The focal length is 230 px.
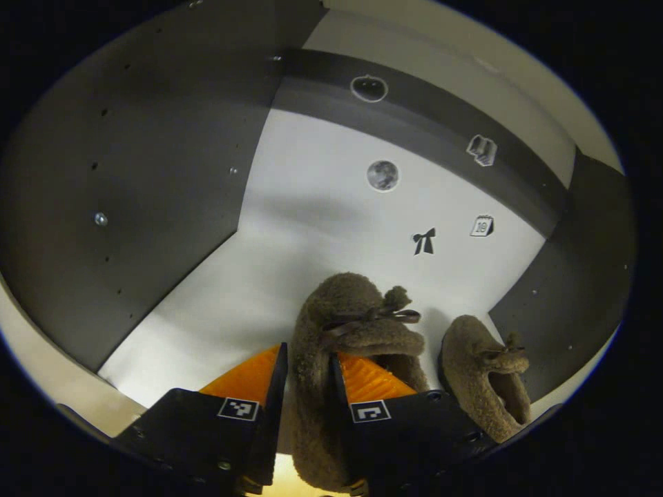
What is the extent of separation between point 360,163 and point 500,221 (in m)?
0.206

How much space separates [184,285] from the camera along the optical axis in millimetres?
175

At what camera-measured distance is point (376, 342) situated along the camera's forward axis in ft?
0.342

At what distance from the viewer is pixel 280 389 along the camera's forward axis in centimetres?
8.7

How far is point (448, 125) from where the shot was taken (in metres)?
0.174

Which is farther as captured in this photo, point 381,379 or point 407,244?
point 407,244

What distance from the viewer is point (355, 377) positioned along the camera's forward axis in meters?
0.094

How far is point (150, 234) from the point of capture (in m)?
0.112

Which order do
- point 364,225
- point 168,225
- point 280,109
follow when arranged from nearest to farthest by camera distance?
point 168,225 < point 280,109 < point 364,225

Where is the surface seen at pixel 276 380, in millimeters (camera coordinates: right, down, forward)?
(-26, 75, 89)

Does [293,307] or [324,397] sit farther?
[293,307]

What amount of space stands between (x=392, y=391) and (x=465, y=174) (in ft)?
0.804

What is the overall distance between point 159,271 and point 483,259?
1.265ft

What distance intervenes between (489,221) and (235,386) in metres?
0.319

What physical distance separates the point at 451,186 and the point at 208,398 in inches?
11.23

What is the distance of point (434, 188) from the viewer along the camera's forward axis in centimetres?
22.2

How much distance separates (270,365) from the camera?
10.4 centimetres

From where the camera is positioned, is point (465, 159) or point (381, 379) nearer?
point (381, 379)

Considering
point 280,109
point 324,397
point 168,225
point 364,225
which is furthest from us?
point 364,225

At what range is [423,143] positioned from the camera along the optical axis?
19.3cm

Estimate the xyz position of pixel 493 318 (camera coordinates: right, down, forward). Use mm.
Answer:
(308, 146, 314)

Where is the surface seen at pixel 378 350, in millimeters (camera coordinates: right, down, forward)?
(26, 61, 104)

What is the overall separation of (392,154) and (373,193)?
0.055 meters
